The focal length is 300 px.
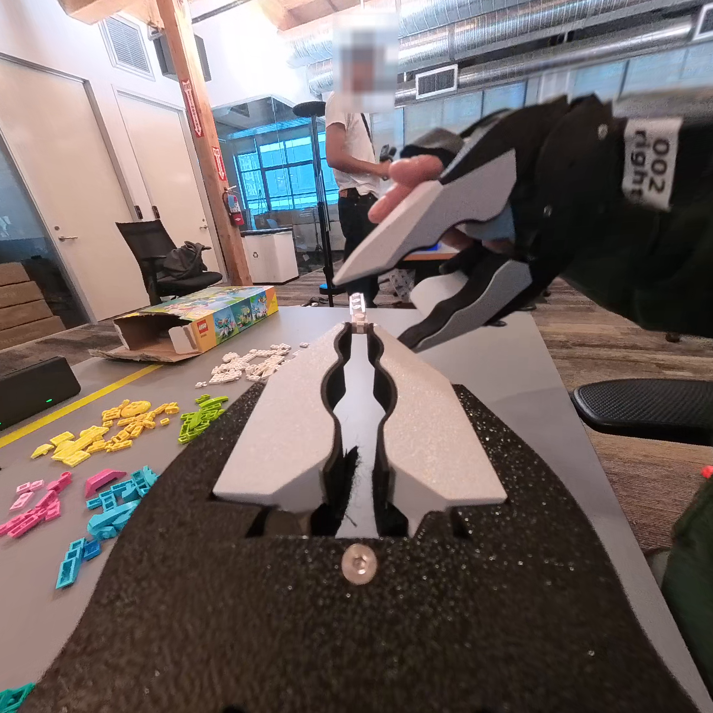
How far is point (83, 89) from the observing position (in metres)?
3.184

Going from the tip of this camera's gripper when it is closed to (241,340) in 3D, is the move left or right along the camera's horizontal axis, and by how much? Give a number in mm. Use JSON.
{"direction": "left", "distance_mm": 219}

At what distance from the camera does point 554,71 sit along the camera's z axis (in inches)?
183.99

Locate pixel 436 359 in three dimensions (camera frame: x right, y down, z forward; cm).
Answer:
(11.6, 0.5, 43.4)

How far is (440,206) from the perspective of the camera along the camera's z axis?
5.42 inches

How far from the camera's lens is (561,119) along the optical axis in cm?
13.8

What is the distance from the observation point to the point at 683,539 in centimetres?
18.9

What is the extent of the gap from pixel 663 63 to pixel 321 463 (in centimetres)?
716.9

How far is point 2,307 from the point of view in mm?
2759

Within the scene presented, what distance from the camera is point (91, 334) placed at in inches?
119.83

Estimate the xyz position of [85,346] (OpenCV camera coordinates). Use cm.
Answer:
(-245.5, -8.9, 271.1)

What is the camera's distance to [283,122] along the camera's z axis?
4.796 m

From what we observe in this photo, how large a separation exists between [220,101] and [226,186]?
195.2 centimetres

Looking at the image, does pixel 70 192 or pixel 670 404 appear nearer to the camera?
pixel 670 404

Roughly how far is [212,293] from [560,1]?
17.780ft

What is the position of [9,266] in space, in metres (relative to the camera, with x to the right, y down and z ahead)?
(-3.239, -0.840, 2.789)

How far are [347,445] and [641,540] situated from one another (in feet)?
3.487

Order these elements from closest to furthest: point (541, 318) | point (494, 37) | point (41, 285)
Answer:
point (541, 318) → point (41, 285) → point (494, 37)

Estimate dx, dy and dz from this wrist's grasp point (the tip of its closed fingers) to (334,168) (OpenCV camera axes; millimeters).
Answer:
(-141, -1201, 1786)

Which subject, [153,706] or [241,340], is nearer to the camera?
[153,706]

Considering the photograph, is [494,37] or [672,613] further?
[494,37]

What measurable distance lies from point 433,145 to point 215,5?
18.874 feet

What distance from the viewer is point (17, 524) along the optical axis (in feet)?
0.761

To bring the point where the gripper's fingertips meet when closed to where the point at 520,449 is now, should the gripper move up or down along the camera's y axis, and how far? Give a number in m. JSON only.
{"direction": "down", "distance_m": 0.038}

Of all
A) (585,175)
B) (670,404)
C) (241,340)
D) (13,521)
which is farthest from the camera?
(241,340)

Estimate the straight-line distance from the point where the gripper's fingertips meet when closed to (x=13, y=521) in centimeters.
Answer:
31.3

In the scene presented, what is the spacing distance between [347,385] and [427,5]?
4945 millimetres
